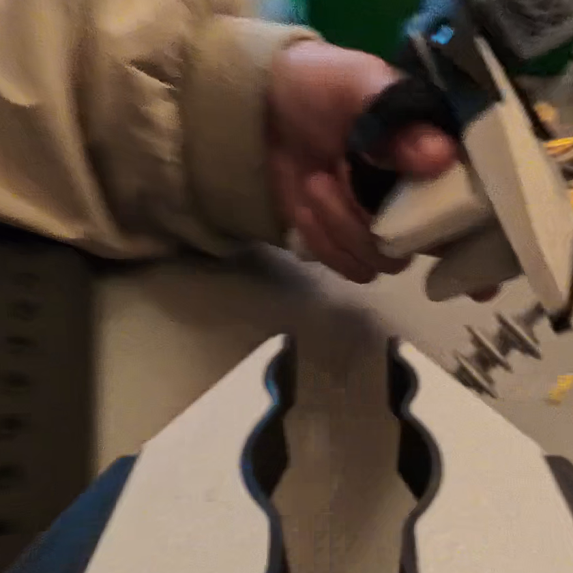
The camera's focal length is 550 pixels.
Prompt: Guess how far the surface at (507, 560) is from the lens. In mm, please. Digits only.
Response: 66

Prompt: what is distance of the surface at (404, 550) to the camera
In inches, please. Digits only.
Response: 2.7

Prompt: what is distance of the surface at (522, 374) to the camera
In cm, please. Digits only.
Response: 26.8

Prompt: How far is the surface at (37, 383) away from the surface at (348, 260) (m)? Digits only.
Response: 0.138

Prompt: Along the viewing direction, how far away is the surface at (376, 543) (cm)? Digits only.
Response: 19.4

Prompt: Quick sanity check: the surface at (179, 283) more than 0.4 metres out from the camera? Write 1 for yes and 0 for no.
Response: 0

